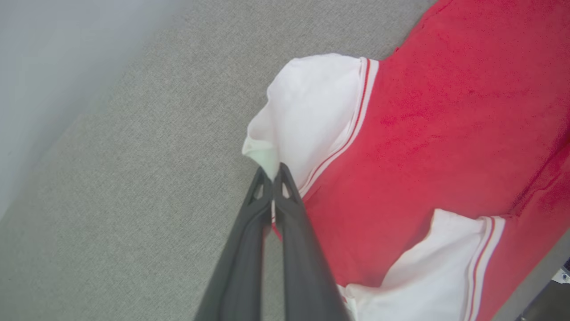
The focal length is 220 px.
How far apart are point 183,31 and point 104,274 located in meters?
0.276

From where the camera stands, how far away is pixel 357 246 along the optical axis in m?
0.198

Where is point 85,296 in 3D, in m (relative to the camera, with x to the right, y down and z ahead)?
(-0.208, 0.149, 0.215)

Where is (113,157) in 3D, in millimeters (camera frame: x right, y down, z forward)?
(-184, 3, 232)

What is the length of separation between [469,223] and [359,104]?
0.145 m

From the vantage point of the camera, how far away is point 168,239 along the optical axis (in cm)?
21.1

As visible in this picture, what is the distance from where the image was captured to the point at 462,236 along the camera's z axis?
18.7 centimetres

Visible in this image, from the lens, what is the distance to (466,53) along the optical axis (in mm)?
208

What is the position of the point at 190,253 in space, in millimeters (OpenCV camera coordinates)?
(-90, 95, 207)

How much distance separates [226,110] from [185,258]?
5.90 inches

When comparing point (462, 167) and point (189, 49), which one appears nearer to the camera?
point (462, 167)

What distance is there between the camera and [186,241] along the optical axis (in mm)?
209

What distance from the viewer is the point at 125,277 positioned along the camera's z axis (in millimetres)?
212

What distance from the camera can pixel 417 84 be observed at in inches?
8.03

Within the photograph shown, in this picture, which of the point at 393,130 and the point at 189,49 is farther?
the point at 189,49

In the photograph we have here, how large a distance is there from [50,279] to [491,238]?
1.464 feet

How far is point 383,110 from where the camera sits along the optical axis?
0.204 metres

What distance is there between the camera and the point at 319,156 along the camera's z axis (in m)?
0.194

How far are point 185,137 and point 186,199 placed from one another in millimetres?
62

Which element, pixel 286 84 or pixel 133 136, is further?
pixel 133 136

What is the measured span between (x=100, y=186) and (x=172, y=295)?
0.137m
